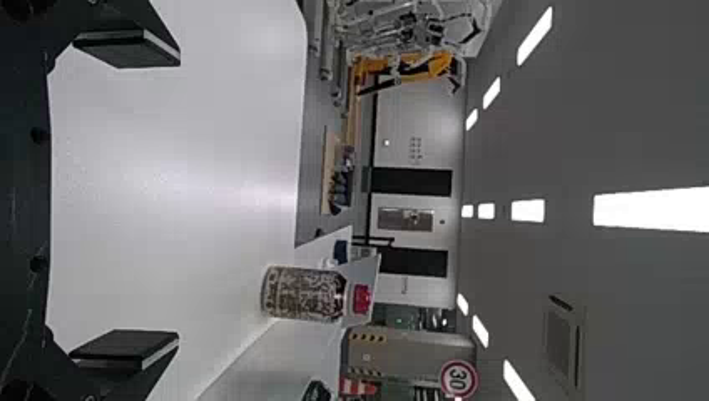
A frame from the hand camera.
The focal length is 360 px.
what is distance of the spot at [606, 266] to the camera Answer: Estimated at 2.80 m.
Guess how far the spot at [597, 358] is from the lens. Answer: Roughly 2.86 m from the viewpoint.
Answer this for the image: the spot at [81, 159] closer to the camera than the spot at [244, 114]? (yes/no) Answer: Yes
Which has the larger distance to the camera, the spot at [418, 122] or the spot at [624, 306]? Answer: The spot at [418, 122] is the more distant one.
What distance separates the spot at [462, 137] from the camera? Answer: Maybe 7.12 m.
